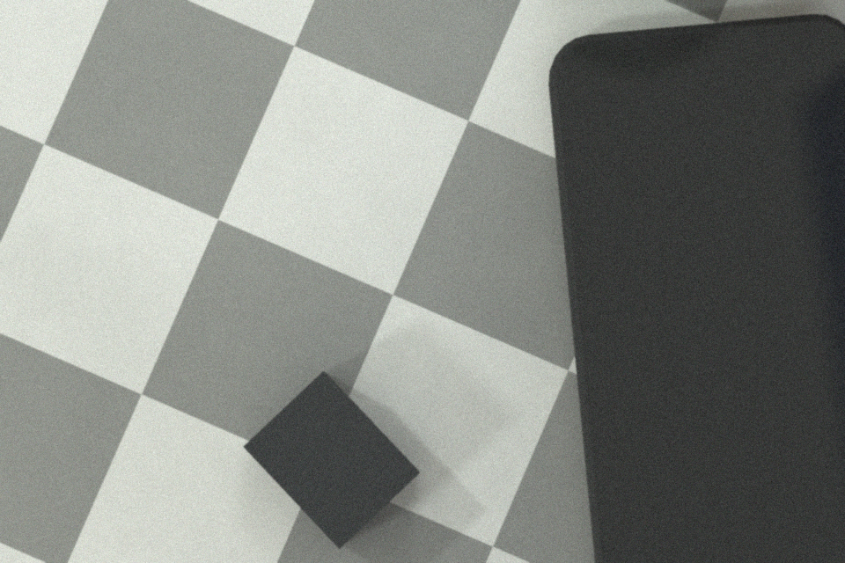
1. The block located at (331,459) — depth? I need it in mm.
568 mm
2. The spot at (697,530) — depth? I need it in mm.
577 mm
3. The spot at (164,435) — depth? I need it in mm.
587 mm
